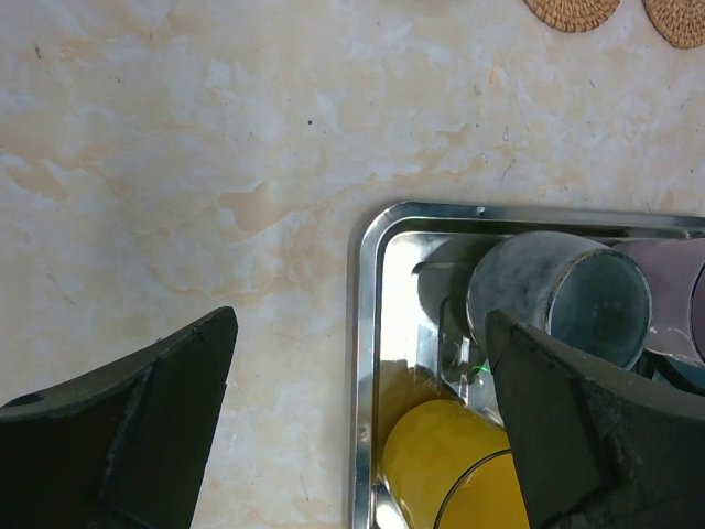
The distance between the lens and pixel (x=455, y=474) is 22.6 centimeters.
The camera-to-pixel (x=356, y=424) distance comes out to 28.7 centimeters.
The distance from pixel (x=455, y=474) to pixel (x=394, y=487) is 6.2 centimeters.
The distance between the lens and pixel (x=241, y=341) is 26.5 centimeters.
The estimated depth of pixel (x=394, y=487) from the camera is 27.2 centimeters.
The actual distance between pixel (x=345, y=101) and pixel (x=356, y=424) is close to 21.1 centimeters.
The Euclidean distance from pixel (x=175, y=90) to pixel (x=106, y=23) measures 4.7 centimeters.
